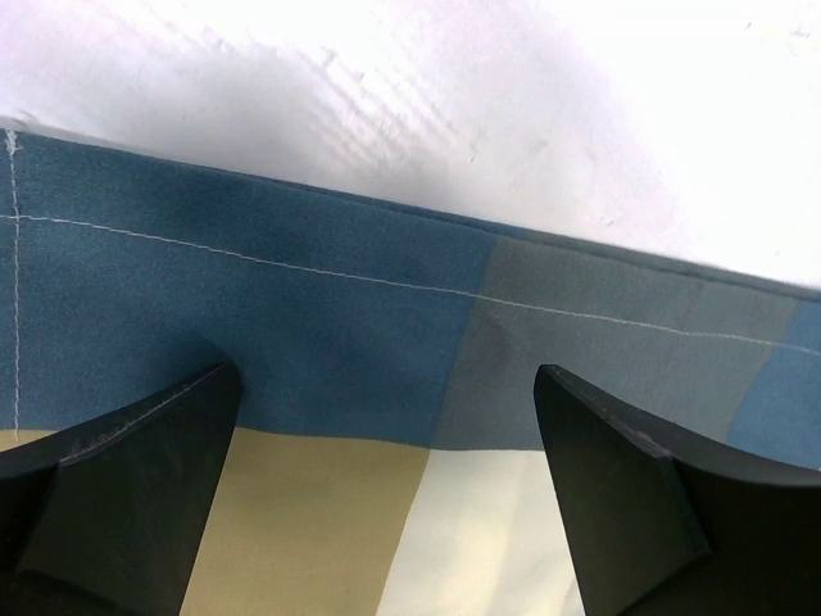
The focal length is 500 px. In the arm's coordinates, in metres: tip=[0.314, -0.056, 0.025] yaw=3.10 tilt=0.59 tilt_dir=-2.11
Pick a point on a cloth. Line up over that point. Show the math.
Cloth: at (389, 330)
Going straight down, the gripper lands at: (380, 362)
Error right in the picture ≈ 0.003 m
Error up in the picture ≈ 0.011 m
Picture right, in the arm's axes = (cos(yaw), sin(yaw)) = (cos(3.10), sin(3.10)) = (-0.999, 0.042)
Picture up, in the arm's axes = (-sin(yaw), cos(yaw)) = (-0.042, -0.999)
Move = error right · picture right + error up · picture up = 0.003 · (-0.999, 0.042) + 0.011 · (-0.042, -0.999) = (-0.003, -0.011) m
Goal = tip + move = (0.314, -0.056) + (-0.003, -0.011) = (0.311, -0.067) m
Length of the move = √((-0.003)² + (-0.011)²) = 0.011 m
Already lined up (within 0.02 m)? 0.011 < 0.02, so yes
